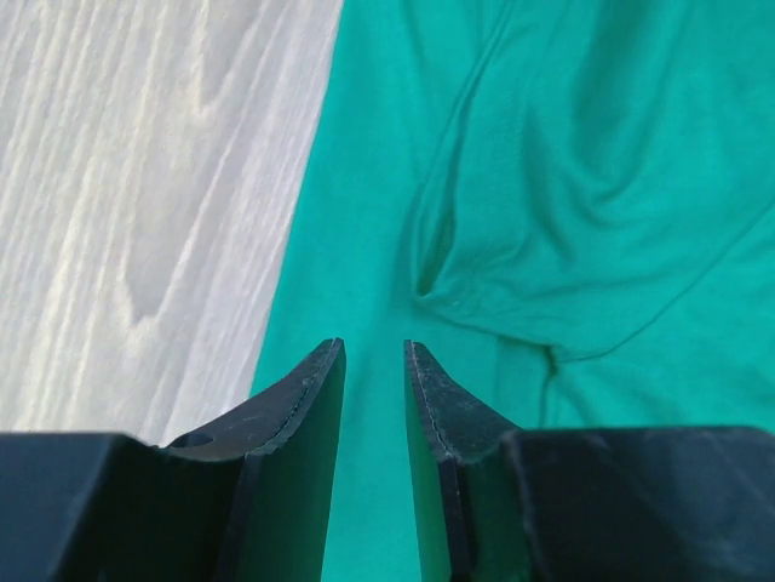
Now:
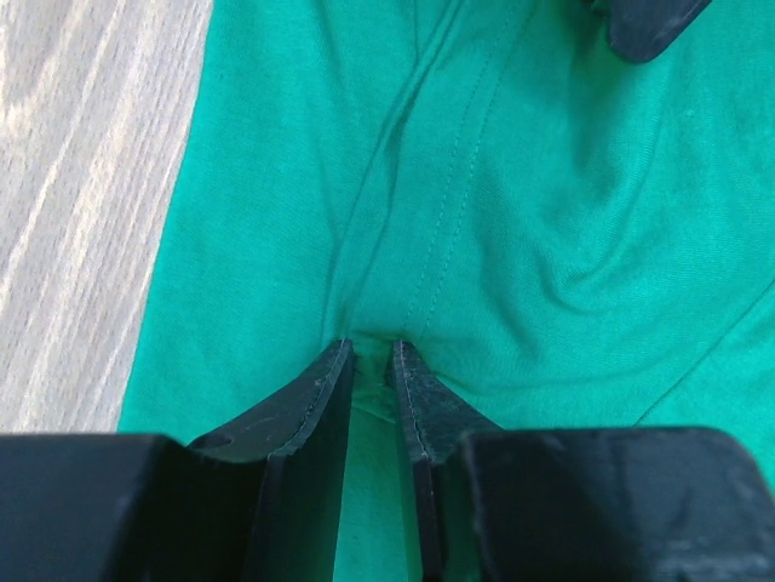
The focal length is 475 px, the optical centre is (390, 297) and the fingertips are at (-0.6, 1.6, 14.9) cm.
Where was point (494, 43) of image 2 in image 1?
[538, 34]
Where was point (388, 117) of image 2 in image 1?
[459, 95]
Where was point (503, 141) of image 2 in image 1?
[543, 102]
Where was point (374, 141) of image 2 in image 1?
[449, 112]
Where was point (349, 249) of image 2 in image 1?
[431, 193]
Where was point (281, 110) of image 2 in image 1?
[382, 96]
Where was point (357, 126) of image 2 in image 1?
[437, 103]
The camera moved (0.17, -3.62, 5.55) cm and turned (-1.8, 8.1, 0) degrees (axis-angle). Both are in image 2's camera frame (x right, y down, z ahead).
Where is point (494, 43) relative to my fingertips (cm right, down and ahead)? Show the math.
Match in image 1: (538, 34)
Lens distortion: small
Without the rotation = (538, 34) rotated by (1.8, -8.1, 0) degrees = (469, 23)
Shift in x = 469 - 494 = -25 px
Pixels from centre = 469 - 390 = 79 px
Depth = (focal length × move right - pixels from centre × move ahead) / shift = (475 × 0.17 - 79 × 5.55) / (-25) = (80.75 - 438.45) / (-25) = -357.7 / (-25) = 14.3 cm
Right of the camera = (x - centre x) × depth / focal length = (494 - 390) × 14.3 / 475 = 3.1 cm
Down from the camera = (y - centre y) × depth / focal length = (43 - 297) × 14.3 / 475 = -7.6 cm
From the fingertips = (right, down, depth) - fingertips = (3.1, -7.6, 14.3) - (-0.6, 1.6, 14.9) = (3.7, -9.2, -0.6) cm
Between the fingers? no
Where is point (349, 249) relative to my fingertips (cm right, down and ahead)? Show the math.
Match in image 1: (431, 193)
Lens distortion: small
Without the rotation = (431, 193) rotated by (1.8, -8.1, 0) degrees = (364, 177)
Shift in y = 177 - 249 = -72 px
Pixels from centre = 177 - 297 = -120 px
Depth = (focal length × move down - pixels from centre × move ahead) / shift = (475 × (-3.62) - (-120) × 5.55) / (-72) = (-1719.5 - (-666)) / (-72) = -1053.5 / (-72) = 14.6 cm
Right of the camera = (x - centre x) × depth / focal length = (349 - 390) × 14.6 / 475 = -1.3 cm
Down from the camera = (y - centre y) × depth / focal length = (249 - 297) × 14.6 / 475 = -1.5 cm
From the fingertips = (right, down, depth) - fingertips = (-1.3, -1.5, 14.6) - (-0.6, 1.6, 14.9) = (-0.7, -3.1, -0.3) cm
Between the fingers? no
